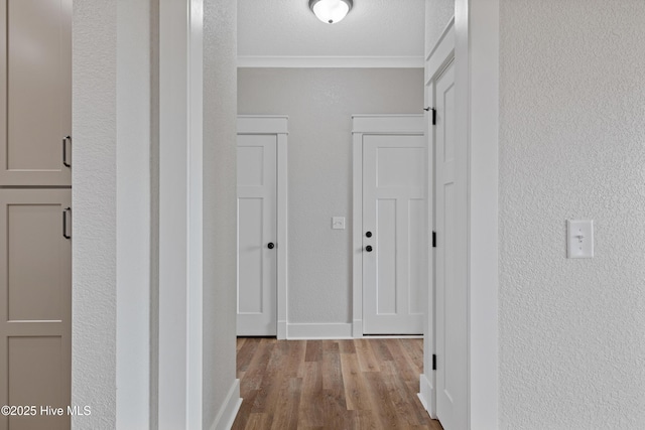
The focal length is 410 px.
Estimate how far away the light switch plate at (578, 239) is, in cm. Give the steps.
Endpoints: (580, 219), (580, 258)
Physical size ≈ 11.6 cm
Size in pixels = 258 - 219 = 39 px
Distance from the camera = focal length · physical size / size in pixels = 410 · 11.6 / 39 = 121.9 cm
